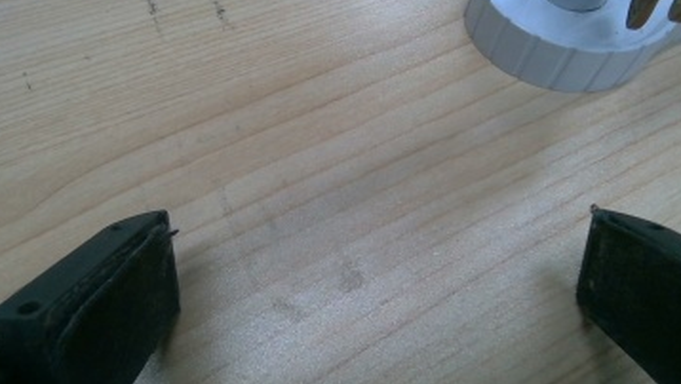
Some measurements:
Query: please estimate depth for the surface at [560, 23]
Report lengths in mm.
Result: 118 mm
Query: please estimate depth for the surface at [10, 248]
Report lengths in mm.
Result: 98 mm
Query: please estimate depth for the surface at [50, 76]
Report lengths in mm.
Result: 125 mm
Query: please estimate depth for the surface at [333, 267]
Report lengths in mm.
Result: 98 mm
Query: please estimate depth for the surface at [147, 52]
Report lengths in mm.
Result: 130 mm
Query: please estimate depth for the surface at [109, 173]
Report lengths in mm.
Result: 109 mm
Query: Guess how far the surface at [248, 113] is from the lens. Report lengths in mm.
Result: 119 mm
